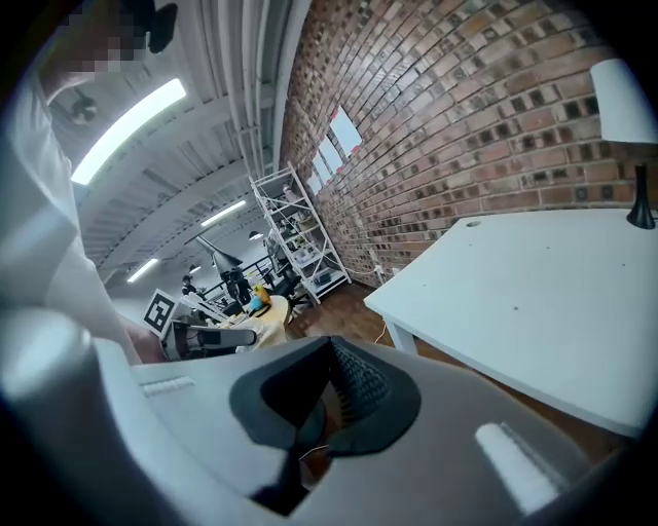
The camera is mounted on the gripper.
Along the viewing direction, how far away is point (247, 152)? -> around 220 centimeters
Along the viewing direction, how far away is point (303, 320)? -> around 202 centimeters
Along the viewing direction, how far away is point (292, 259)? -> around 219 centimeters
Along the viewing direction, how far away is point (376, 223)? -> around 118 centimeters
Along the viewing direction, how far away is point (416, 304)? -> around 31 centimeters
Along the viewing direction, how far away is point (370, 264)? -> around 163 centimeters
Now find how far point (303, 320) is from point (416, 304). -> around 193 centimeters
